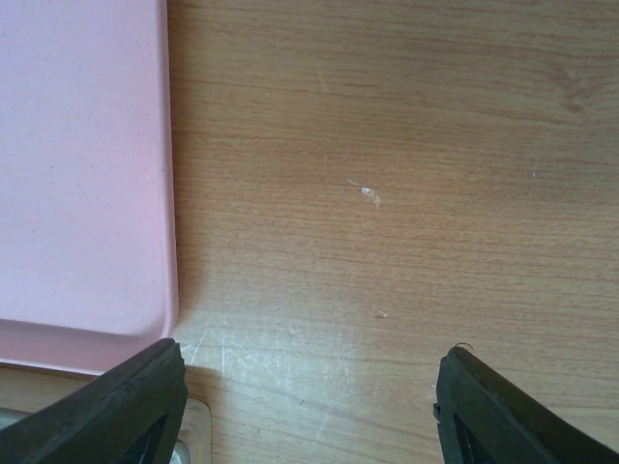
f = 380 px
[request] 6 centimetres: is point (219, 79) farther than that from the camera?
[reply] Yes
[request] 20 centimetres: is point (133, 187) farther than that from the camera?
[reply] No
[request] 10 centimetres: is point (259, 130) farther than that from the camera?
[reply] Yes
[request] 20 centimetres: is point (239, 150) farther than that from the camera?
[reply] No
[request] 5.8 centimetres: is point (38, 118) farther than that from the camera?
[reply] Yes
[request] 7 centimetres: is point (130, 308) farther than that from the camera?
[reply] Yes
